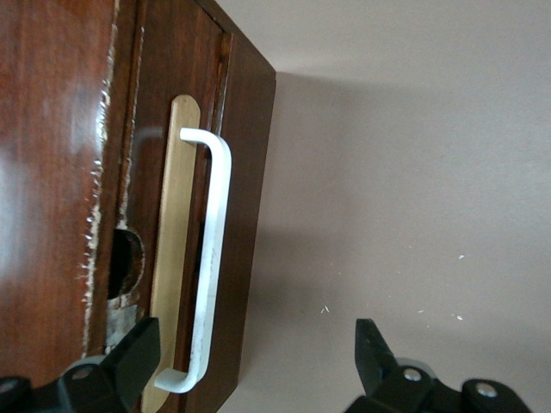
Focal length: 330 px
does the handle fall within 5.2 centimetres of gripper tips
A. Yes
B. No
=> B.
